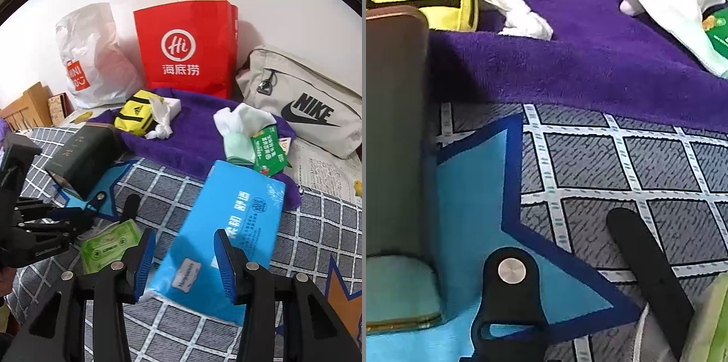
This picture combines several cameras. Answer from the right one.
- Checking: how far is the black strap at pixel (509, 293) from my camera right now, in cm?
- Approx. 12.5 centimeters
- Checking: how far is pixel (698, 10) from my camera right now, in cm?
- Approx. 25.0 centimeters
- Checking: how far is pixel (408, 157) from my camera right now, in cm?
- Approx. 9.1 centimeters
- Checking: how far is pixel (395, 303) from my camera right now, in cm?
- Approx. 9.5 centimeters
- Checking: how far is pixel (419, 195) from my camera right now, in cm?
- Approx. 8.7 centimeters
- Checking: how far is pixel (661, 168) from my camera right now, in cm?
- Approx. 18.7 centimeters
